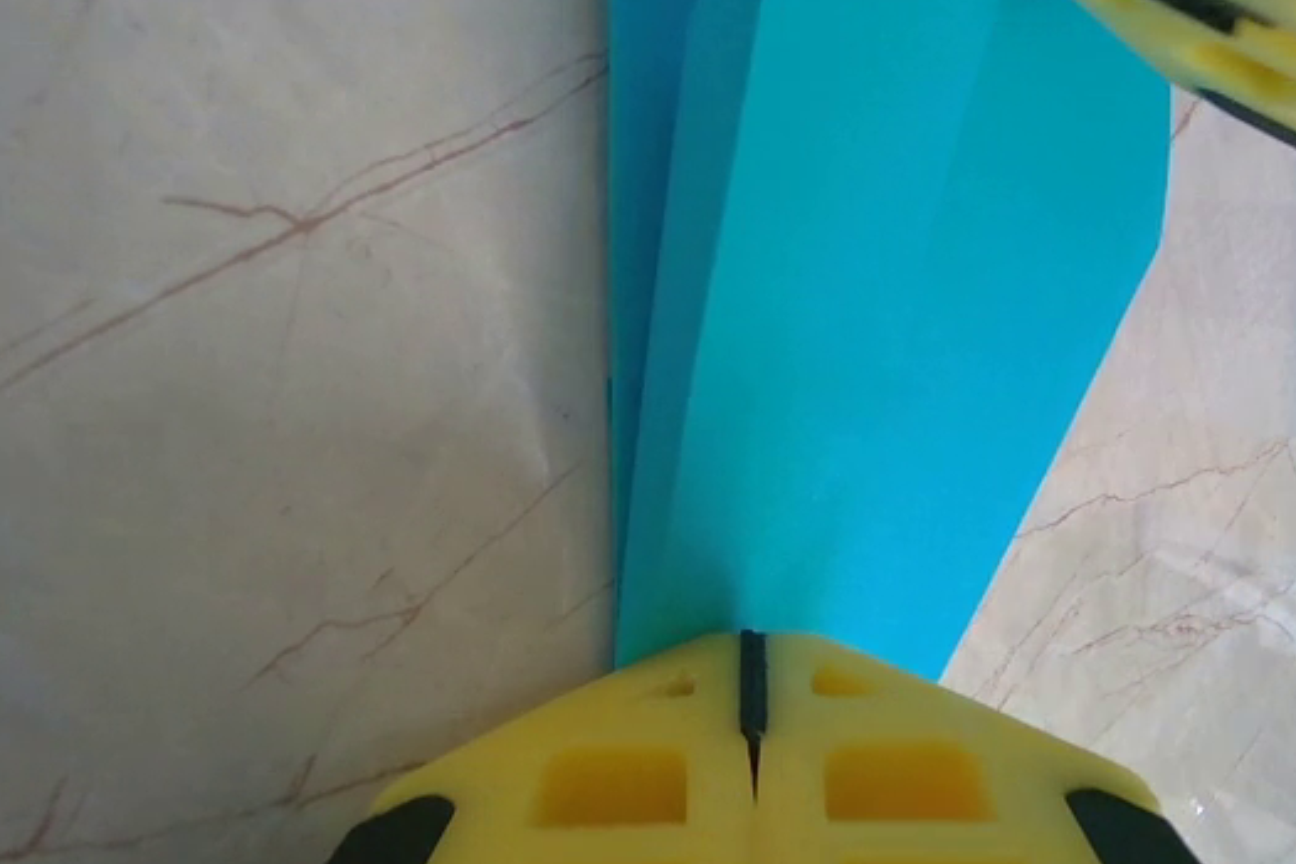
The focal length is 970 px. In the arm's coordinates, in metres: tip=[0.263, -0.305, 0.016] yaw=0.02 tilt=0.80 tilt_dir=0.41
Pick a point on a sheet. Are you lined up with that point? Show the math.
Sheet: at (884, 270)
Spot straight below the gripper: (732, 676)
Offset right in the image ≈ 0.017 m
Offset up in the image ≈ 0.039 m
Image right, in the arm's axes = (cos(yaw), sin(yaw)) = (cos(0.02), sin(0.02)) = (1.000, 0.020)
Image up, in the arm's axes = (-sin(yaw), cos(yaw)) = (-0.020, 1.000)
Move = offset right × image right + offset up × image up = 0.017 × (1.000, 0.020) + 0.039 × (-0.020, 1.000) = (0.016, 0.039) m
New position = tip + move = (0.263, -0.305) + (0.016, 0.039) = (0.279, -0.266) m
Length of the move = √(0.016² + 0.039²) = 0.042 m
Lined up (within 0.02 m)? 0.042 ≥ 0.02, so no
